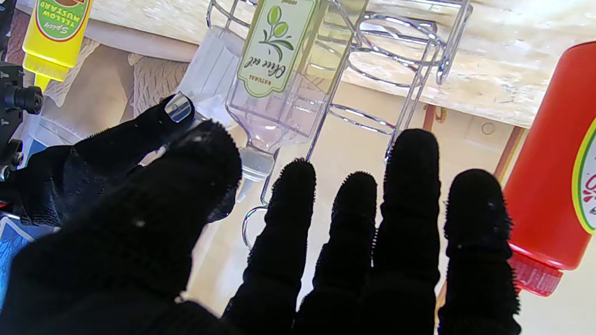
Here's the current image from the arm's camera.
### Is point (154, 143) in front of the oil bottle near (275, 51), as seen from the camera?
nope

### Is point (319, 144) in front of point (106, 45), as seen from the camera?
yep

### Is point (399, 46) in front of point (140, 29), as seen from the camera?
yep

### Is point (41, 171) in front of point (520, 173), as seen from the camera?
nope

